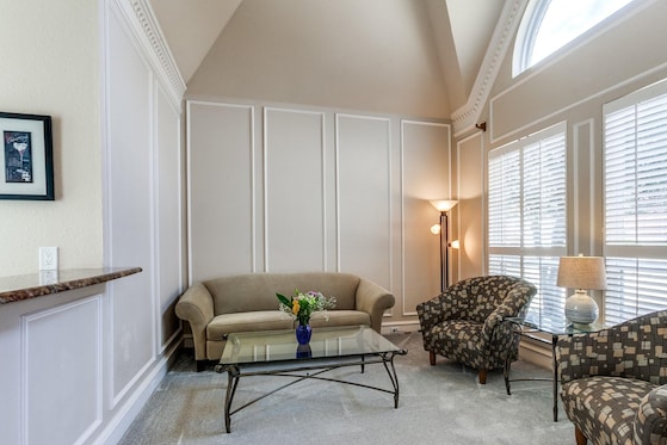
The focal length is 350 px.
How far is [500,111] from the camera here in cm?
372

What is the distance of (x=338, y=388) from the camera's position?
2745 millimetres

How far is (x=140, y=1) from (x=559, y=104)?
3.33 metres

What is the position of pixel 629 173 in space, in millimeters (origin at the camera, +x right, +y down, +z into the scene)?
(2097, -344, 2374)

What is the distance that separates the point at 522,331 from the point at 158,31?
375 cm

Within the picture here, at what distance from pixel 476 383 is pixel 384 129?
3134 mm

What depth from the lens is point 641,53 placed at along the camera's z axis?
233cm

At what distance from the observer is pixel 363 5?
12.1ft

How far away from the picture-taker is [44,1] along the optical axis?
1.85 meters

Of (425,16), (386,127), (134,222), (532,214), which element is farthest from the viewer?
(386,127)

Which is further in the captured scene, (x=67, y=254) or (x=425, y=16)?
(x=425, y=16)

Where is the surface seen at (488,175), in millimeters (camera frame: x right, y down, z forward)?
(1786, -529, 3931)

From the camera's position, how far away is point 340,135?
4.41 m

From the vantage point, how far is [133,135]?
242 centimetres

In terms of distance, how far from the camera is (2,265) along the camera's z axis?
1756 mm

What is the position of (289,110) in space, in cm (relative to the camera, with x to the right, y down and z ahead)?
(-52, -134, 427)

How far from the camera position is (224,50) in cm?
386

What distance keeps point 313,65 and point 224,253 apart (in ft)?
7.82

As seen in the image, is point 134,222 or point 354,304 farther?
point 354,304

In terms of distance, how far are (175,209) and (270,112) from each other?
1550 millimetres

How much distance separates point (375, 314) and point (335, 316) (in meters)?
0.40

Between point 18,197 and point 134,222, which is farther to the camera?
point 134,222

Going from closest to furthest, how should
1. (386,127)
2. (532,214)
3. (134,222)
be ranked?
1. (134,222)
2. (532,214)
3. (386,127)
